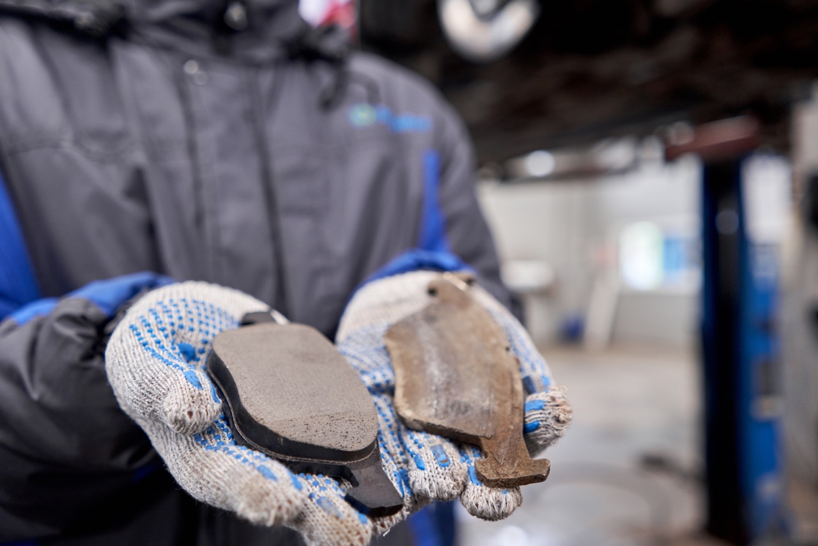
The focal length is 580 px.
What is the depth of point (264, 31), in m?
0.539
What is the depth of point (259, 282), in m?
0.496
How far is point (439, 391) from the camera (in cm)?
34.6
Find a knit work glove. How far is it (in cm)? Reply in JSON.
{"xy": [427, 450], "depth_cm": 31.7}
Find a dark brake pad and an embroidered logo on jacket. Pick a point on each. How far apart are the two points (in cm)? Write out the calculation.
Dark brake pad: at (463, 383), depth ≈ 35.0 cm
Embroidered logo on jacket: at (387, 119), depth ≈ 59.7 cm
Difference in the image plane ≈ 23.3 cm
Depth difference = 59.7 − 35.0 = 24.7 cm
Straight-line distance = √(difference in the image plane² + depth difference²) = √(23.3² + 24.7²) = 34.0 cm
